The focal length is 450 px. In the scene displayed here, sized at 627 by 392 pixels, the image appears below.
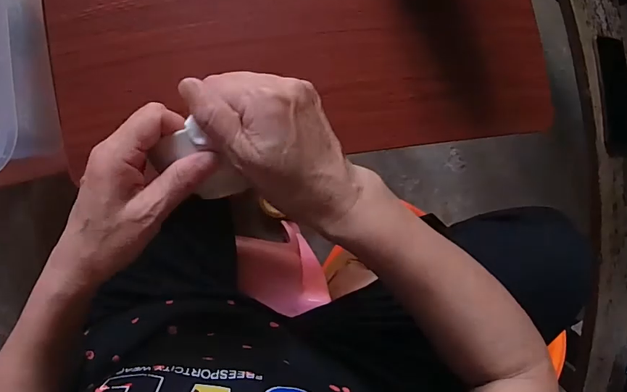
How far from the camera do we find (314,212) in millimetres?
272

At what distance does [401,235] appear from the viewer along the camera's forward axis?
0.922ft

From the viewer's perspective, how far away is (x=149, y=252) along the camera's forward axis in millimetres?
474

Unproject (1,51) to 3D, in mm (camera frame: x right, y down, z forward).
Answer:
(-280, -145, 326)

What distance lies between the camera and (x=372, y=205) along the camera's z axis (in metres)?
0.282

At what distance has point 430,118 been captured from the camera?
1.591ft

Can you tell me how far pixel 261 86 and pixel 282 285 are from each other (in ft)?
1.235

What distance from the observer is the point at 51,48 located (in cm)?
39.3

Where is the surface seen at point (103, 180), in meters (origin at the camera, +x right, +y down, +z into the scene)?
(-0.122, -0.011, 0.241)

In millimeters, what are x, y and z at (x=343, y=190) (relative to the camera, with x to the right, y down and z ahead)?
(19, -3, 273)

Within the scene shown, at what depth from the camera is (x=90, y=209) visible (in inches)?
9.58

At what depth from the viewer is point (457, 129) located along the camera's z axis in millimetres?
497

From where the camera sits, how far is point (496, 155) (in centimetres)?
107.1
